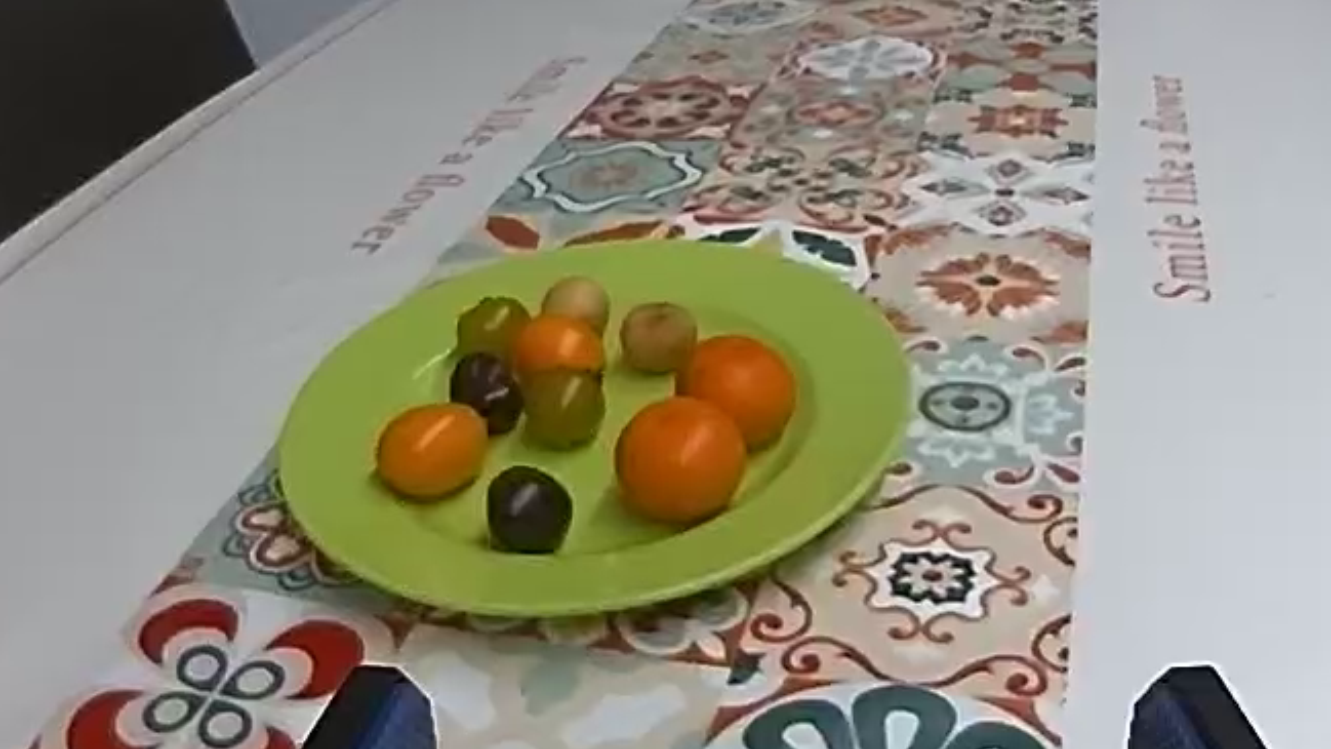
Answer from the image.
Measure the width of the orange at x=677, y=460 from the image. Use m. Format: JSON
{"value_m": 0.039}
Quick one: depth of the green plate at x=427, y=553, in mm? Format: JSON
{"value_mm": 370}
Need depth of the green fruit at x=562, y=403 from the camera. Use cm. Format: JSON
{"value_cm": 42.0}
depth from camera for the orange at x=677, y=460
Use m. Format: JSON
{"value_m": 0.375}
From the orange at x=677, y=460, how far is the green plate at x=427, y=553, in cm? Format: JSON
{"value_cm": 8.2}
